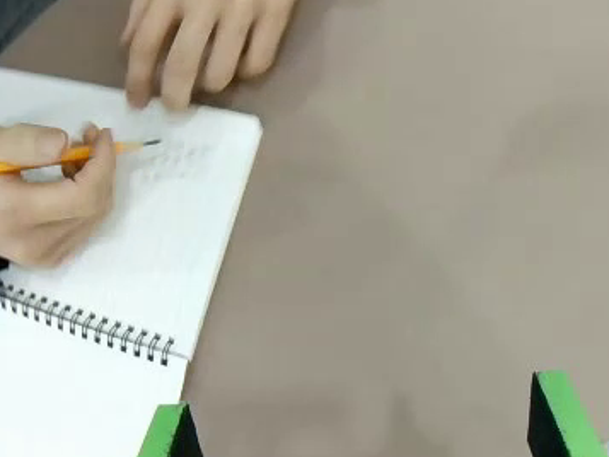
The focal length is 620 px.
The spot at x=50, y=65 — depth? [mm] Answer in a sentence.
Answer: Its depth is about 380 mm.
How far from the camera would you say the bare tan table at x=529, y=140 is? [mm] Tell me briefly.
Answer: 339 mm from the camera.
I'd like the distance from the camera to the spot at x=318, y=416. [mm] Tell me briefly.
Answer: Close to 324 mm.
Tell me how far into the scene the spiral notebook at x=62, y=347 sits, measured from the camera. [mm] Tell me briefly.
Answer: About 343 mm.
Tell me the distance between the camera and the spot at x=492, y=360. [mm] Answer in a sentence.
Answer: The spot at x=492, y=360 sits about 321 mm away.
